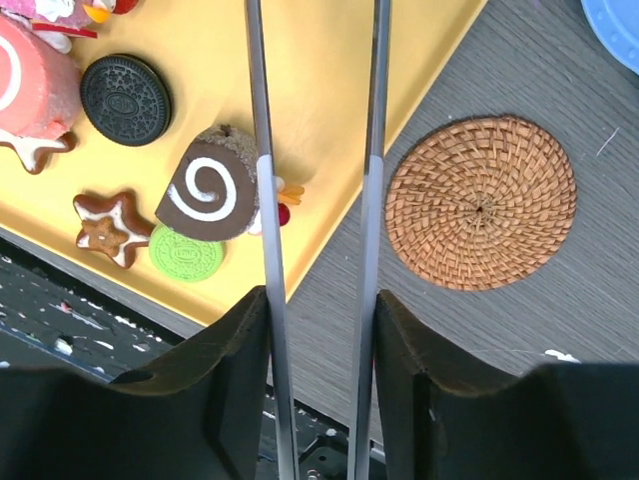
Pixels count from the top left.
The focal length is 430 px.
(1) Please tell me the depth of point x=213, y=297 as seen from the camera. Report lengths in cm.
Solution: Approx. 29.1 cm.
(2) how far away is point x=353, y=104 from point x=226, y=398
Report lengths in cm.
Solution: Approx. 18.4 cm.
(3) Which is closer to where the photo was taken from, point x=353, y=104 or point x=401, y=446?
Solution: Point x=401, y=446.
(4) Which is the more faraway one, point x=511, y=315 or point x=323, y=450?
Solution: Point x=323, y=450.
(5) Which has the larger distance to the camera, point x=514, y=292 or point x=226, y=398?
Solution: Point x=514, y=292.
